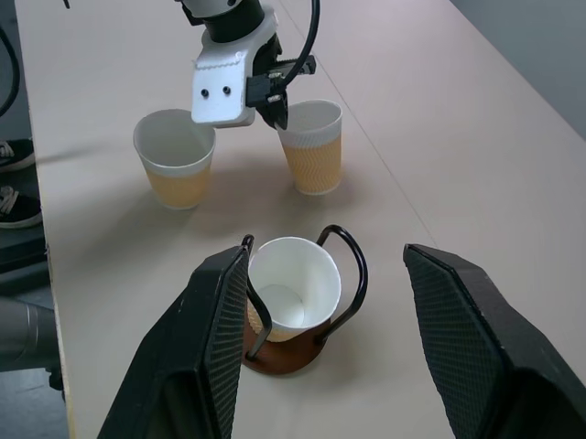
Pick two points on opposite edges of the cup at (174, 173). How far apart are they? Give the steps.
Actual span ≈ 10.0 cm
Opposite edges: (174, 109), (174, 208)
Span in pixels = 208 - 109 = 99 px
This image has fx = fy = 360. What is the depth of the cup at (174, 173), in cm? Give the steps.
Depth = focal length * actual span / span in pixels = 360 * 10.0 / 99 = 36.4 cm
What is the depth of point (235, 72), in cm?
25.6
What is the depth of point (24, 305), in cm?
43.8
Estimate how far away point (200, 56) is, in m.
0.271
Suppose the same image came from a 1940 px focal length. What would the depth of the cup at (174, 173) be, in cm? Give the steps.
Depth = focal length * actual span / span in pixels = 1940 * 10.0 / 99 = 196.0 cm
